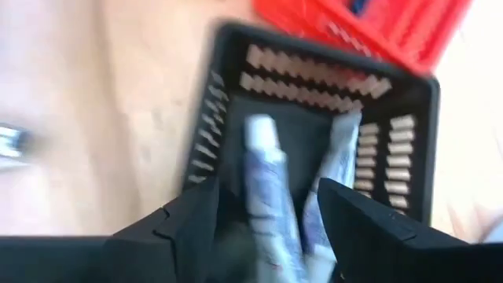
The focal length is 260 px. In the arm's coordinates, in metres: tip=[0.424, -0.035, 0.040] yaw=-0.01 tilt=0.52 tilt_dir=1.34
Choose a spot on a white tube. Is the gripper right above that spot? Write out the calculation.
White tube: pixel (267, 169)
Going straight down, the gripper lands at: (264, 185)
Error right in the picture: about 0.002 m
Error up in the picture: about 0.008 m
Picture right, in the arm's axes = (cos(yaw), sin(yaw)) = (cos(-0.01), sin(-0.01)) = (1.000, -0.010)
Picture up, in the arm's axes = (-sin(yaw), cos(yaw)) = (0.010, 1.000)
Move = error right * picture right + error up * picture up = 0.002 * (1.000, -0.010) + 0.008 * (0.010, 1.000) = (0.002, 0.008) m
New position = tip + move = (0.424, -0.035) + (0.002, 0.008) = (0.426, -0.027) m
Distance to move = sqrt(0.002^2 + 0.008^2) = 0.008 m
Lined up (within 0.02 m)? 0.008 < 0.02, so yes
